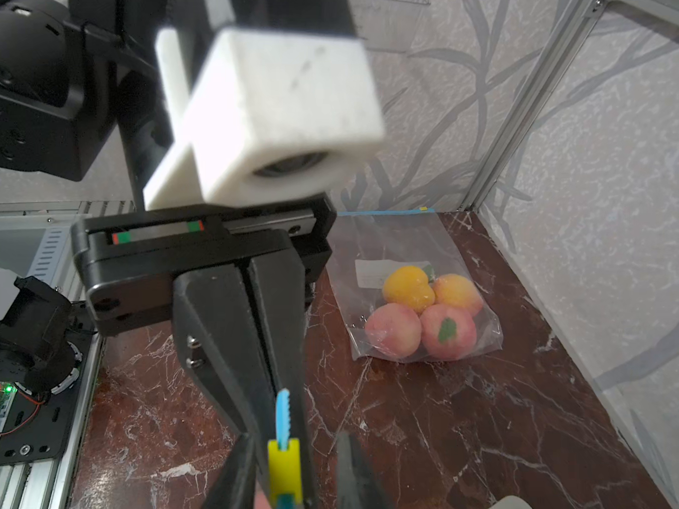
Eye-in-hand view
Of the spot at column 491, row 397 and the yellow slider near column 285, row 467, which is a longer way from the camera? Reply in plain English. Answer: Between the spot at column 491, row 397 and the yellow slider near column 285, row 467, the greater distance from the camera belongs to the spot at column 491, row 397.
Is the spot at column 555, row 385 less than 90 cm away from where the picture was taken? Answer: yes
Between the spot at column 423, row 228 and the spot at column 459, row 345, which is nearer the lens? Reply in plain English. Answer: Of the spot at column 459, row 345 and the spot at column 423, row 228, the one in front from the camera's view is the spot at column 459, row 345.
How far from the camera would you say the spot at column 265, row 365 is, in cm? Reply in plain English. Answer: The camera is separated from the spot at column 265, row 365 by 11 cm.
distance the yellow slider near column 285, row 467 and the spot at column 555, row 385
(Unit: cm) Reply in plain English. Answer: The real-world distance between the yellow slider near column 285, row 467 and the spot at column 555, row 385 is approximately 58 cm.
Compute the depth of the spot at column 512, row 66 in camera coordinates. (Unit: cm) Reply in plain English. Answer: The camera sees the spot at column 512, row 66 at a depth of 62 cm.
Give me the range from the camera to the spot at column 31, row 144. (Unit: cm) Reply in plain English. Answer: The camera depth at the spot at column 31, row 144 is 14 cm.
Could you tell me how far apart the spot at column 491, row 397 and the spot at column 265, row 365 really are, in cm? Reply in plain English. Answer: The distance separating the spot at column 491, row 397 and the spot at column 265, row 365 is roughly 50 cm.
